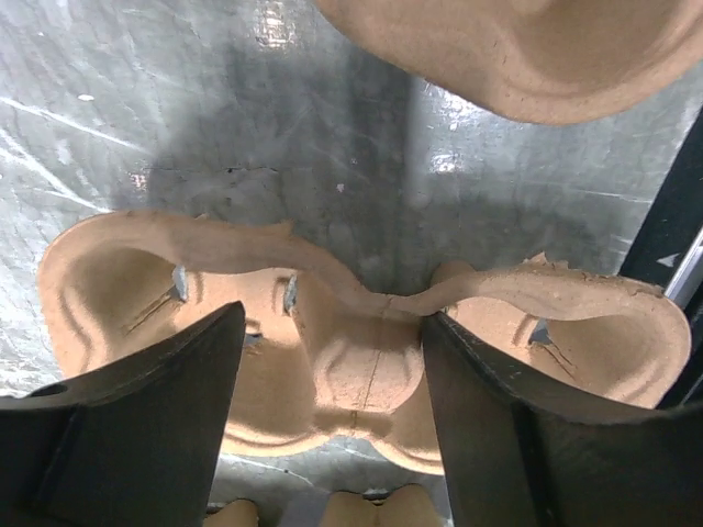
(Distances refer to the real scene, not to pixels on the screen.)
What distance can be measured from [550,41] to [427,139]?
1.96 inches

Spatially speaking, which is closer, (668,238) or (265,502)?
(668,238)

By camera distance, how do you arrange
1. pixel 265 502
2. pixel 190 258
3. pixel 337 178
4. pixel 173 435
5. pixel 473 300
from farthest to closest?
1. pixel 265 502
2. pixel 473 300
3. pixel 337 178
4. pixel 190 258
5. pixel 173 435

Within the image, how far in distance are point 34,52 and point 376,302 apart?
0.439ft

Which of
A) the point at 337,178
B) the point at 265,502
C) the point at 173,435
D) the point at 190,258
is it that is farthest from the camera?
the point at 265,502

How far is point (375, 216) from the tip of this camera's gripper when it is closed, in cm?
4.2

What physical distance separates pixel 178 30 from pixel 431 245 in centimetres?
11.4

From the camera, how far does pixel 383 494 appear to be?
0.27 metres

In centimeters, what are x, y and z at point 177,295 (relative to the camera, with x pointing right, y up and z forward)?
(-7.3, -1.3, 18.2)

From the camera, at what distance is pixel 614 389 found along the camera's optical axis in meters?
0.16

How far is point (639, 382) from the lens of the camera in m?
0.15

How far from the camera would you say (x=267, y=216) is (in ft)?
0.54

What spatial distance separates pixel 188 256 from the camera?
0.12m

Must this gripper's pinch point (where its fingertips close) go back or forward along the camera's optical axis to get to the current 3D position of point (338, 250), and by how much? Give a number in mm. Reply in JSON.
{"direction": "forward", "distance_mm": 23}

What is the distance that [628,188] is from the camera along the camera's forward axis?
157mm

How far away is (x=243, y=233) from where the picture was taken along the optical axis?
121 mm

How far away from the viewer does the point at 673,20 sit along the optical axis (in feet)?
0.30

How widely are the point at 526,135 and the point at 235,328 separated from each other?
11.8 centimetres

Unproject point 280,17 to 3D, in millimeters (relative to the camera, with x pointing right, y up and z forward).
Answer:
(-21, 75, 128)

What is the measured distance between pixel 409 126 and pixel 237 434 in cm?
13.2

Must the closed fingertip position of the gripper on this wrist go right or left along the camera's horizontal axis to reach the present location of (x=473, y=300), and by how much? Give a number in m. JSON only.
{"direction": "right", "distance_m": 0.057}

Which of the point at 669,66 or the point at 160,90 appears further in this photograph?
the point at 160,90

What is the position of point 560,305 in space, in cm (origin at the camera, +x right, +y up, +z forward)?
(6.6, -1.2, 13.3)

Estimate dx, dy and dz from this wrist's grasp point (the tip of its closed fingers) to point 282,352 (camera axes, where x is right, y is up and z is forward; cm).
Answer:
(-2.4, -2.1, 4.3)

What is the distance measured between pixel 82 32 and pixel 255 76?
2.10 inches

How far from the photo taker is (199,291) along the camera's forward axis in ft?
0.59
